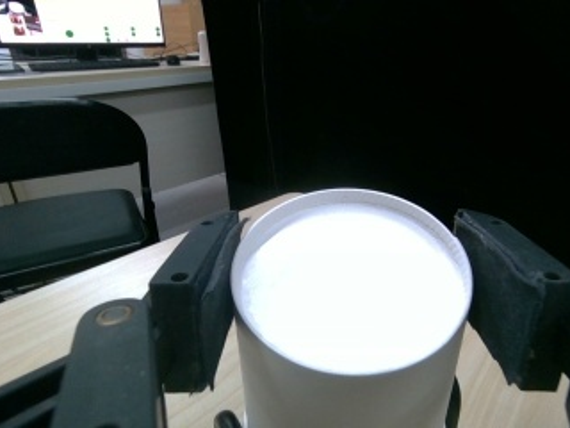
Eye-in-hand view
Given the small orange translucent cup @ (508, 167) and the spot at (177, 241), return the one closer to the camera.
This photo doesn't show any small orange translucent cup.
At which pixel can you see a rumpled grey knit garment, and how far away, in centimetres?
The camera can't see the rumpled grey knit garment from here.
